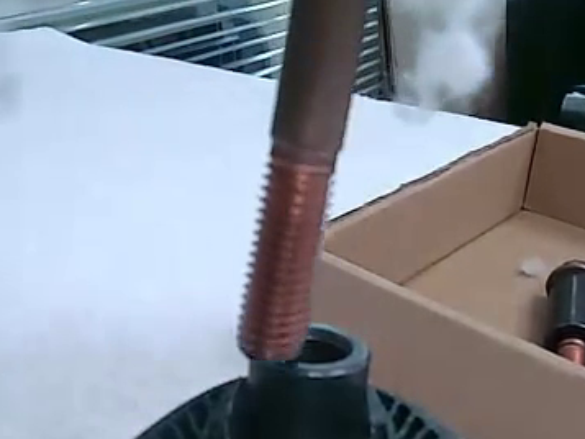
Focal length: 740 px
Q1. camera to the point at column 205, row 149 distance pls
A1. Looks like 0.473 m.

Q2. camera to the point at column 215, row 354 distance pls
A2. Looks like 0.276 m.

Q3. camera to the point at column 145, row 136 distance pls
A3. Looks like 0.500 m.

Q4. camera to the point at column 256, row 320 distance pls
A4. Looks like 0.109 m.

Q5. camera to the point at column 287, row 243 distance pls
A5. Looks like 0.104 m.

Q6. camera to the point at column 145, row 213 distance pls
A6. Looks like 0.393 m.

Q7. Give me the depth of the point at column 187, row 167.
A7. 0.449 m, roughly.

